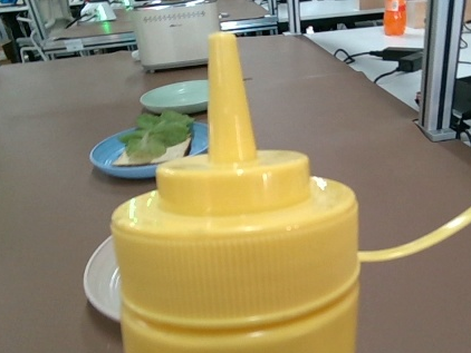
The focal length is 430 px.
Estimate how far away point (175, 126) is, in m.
0.711
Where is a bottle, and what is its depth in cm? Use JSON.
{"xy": [239, 262], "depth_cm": 7.9}
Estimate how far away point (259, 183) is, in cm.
8.5
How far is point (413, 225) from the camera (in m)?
0.476
